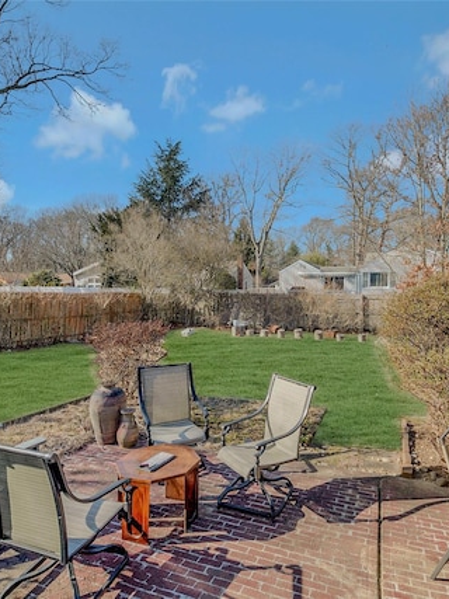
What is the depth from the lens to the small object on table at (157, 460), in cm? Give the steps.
Opposite edges: (143, 470), (171, 453)
Physical span across the view ≈ 26.8 cm
Span in pixels = sqrt((171 - 143)^2 + (470 - 453)^2) = 33 px
Focal length ≈ 430 px
Depth = focal length * physical span / span in pixels = 430 * 26.8 / 33 = 349.2 cm
